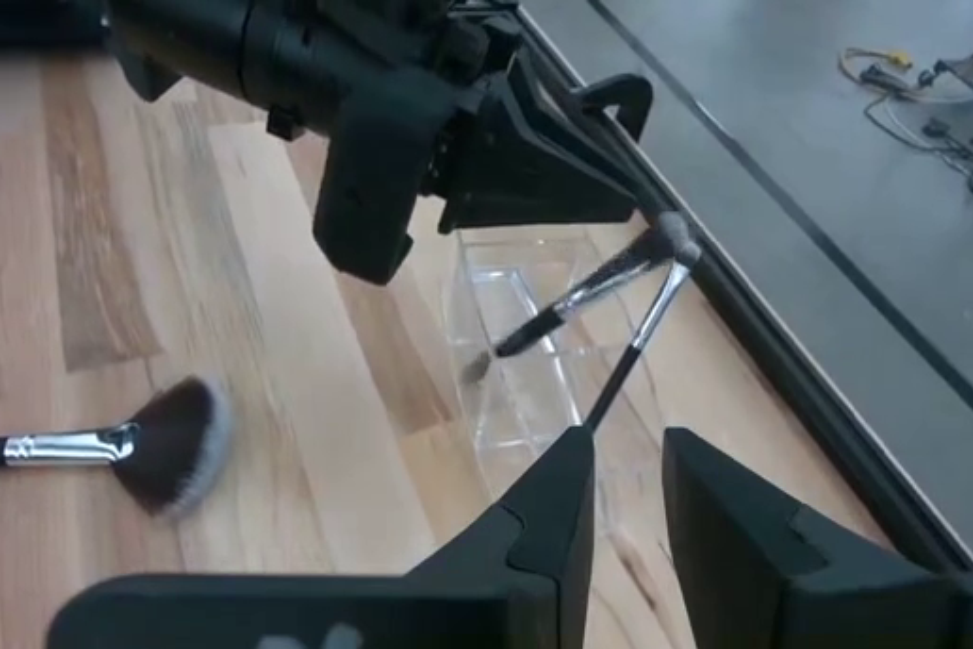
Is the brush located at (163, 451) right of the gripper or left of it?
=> left
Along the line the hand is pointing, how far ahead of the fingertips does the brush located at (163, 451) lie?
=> 133 millimeters
